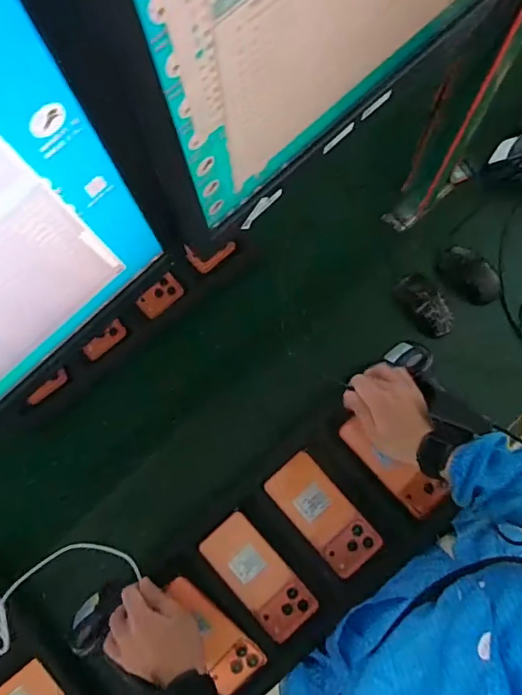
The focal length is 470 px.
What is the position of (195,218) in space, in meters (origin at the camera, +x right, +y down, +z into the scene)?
(-0.042, -0.084, 0.310)

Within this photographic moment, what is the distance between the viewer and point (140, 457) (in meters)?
0.83

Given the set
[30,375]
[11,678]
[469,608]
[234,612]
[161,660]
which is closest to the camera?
[30,375]

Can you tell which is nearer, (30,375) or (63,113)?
(63,113)

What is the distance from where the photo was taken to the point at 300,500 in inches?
24.91

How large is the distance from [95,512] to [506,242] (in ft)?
2.67

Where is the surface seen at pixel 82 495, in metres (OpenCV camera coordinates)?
(-0.289, 0.240, 0.771)

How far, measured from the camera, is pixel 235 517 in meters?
0.63

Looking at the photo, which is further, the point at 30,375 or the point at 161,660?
the point at 161,660

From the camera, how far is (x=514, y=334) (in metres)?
0.77

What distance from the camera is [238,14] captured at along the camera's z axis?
0.625 feet

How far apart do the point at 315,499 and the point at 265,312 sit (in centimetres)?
36.6

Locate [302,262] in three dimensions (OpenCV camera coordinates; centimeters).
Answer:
(7.5, -15.3, 85.1)

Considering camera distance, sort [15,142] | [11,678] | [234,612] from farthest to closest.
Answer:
[11,678] > [234,612] > [15,142]

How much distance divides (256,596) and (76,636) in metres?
0.27

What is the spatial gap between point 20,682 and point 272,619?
0.41 m

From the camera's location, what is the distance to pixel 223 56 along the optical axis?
0.20 meters

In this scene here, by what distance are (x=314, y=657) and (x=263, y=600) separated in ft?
0.29

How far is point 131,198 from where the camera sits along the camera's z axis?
249 millimetres

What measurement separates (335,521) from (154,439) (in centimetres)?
36.8

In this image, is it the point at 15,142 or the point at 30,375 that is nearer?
the point at 15,142

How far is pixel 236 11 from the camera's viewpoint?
18.9 centimetres

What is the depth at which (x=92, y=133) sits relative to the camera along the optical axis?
0.607 ft
